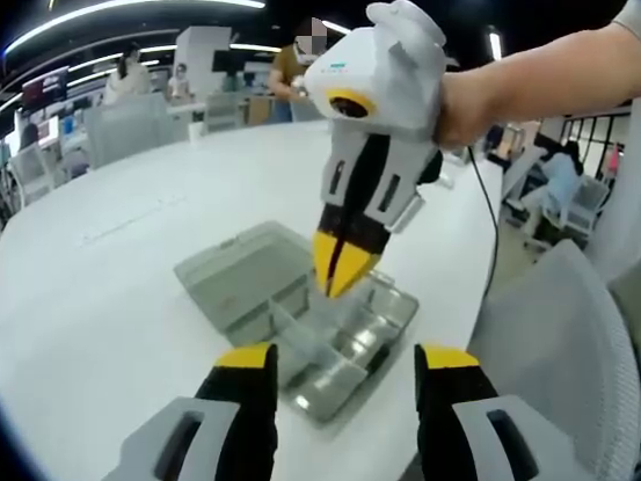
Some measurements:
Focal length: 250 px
How far does the surface at x=493, y=417 sit from the surface at x=191, y=57? I need it in mm. A rough figure will do.

Straight line: 4547 mm.

How far does the surface at x=395, y=95 sit from the surface at x=198, y=146? I need it in mm. A rough figure will do.

Straight line: 958 mm.

How far does the surface at x=274, y=195 sit from the surface at x=198, y=183? I need it in mm. A rough figure will do.

Straight line: 213 mm.

